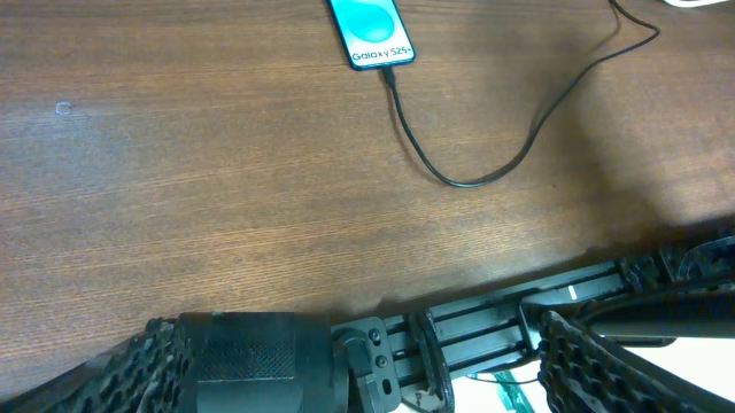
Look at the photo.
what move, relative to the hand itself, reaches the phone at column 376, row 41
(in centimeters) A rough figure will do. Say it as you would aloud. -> right: one centimetre, up: six centimetres, forward: thirty-seven centimetres
